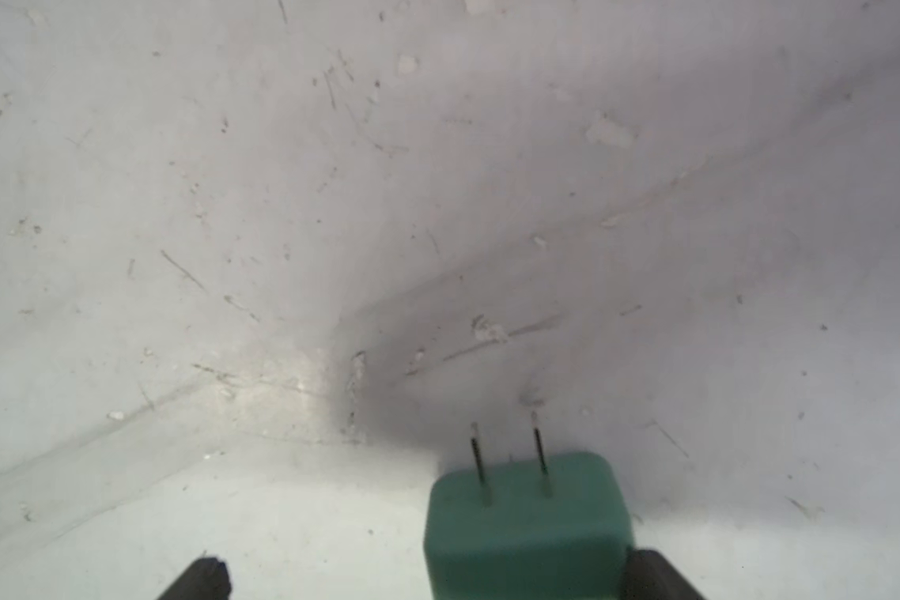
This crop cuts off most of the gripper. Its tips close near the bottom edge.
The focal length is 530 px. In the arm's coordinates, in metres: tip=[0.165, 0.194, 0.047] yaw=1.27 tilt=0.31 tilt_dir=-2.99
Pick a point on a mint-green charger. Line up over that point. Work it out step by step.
Mint-green charger: pixel (535, 581)
Where the gripper would land: (431, 542)
Error right in the picture ~ 0.020 m
Error up in the picture ~ -0.003 m
Picture right, in the arm's axes = (cos(yaw), sin(yaw)) = (cos(1.27), sin(1.27)) = (0.296, 0.955)
Picture up, in the arm's axes = (-sin(yaw), cos(yaw)) = (-0.955, 0.296)
Move = error right * picture right + error up * picture up = 0.020 * (0.296, 0.955) + (-0.003) * (-0.955, 0.296) = (0.009, 0.018) m
New position = tip + move = (0.165, 0.194) + (0.009, 0.018) = (0.174, 0.212) m
Distance to move = sqrt(0.009**2 + 0.018**2) = 0.02012 m
Lined up to begin with (within 0.02 m)? 0.02012 >= 0.02, so no
